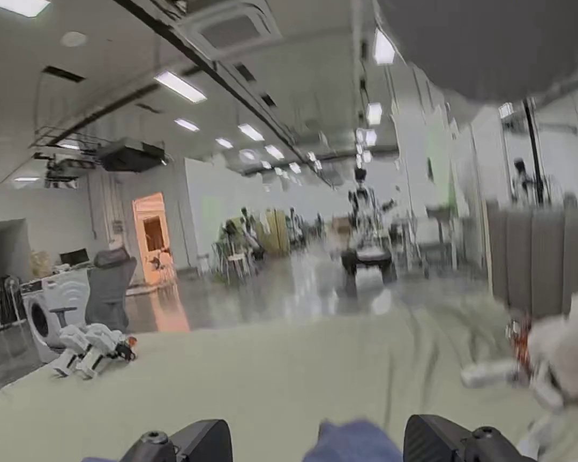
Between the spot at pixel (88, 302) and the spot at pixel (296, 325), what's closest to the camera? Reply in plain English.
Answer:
The spot at pixel (296, 325) is nearer.
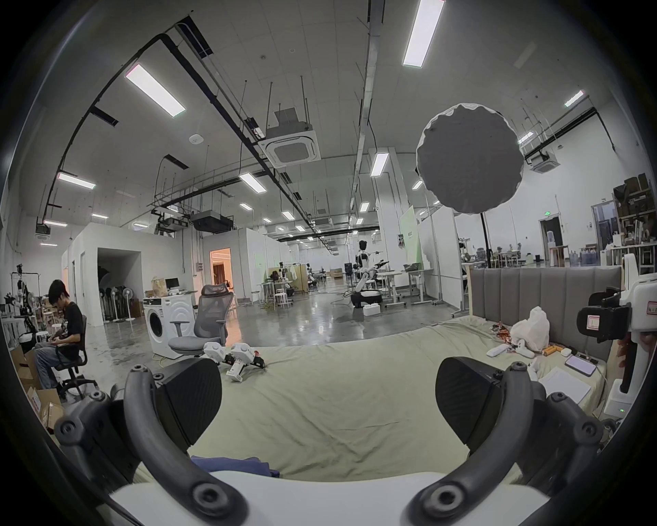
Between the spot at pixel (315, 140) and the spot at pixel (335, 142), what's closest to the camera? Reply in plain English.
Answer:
The spot at pixel (315, 140) is nearer.
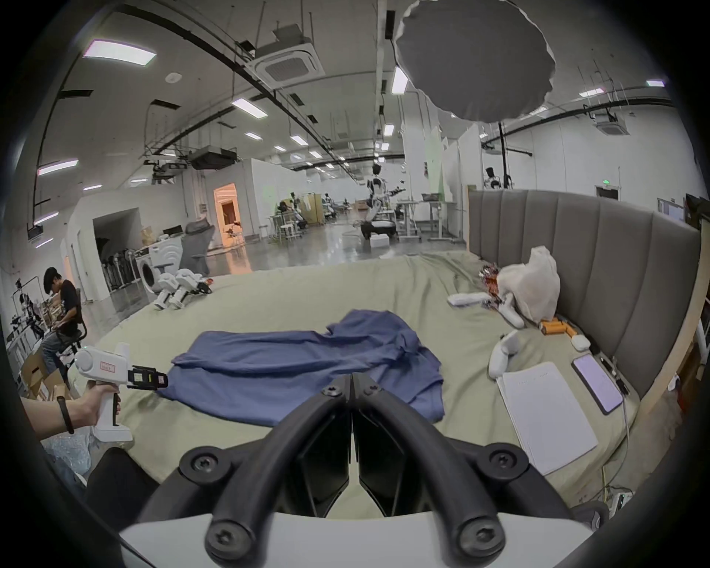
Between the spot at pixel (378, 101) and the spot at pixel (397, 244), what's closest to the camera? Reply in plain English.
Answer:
The spot at pixel (397, 244) is nearer.
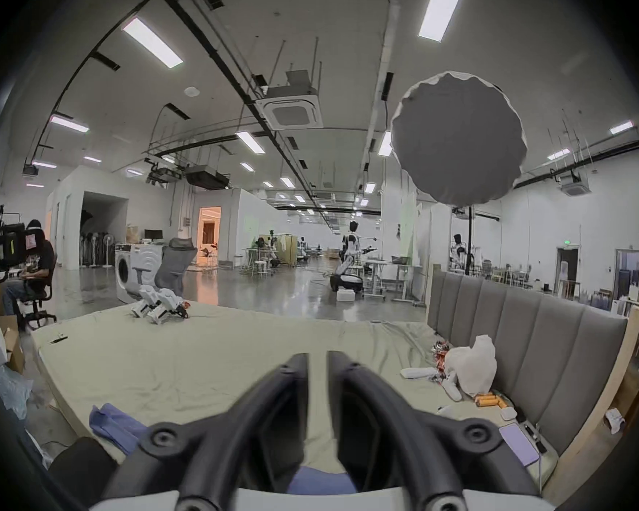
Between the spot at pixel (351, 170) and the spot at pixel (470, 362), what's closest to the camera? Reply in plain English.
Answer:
The spot at pixel (470, 362) is nearer.
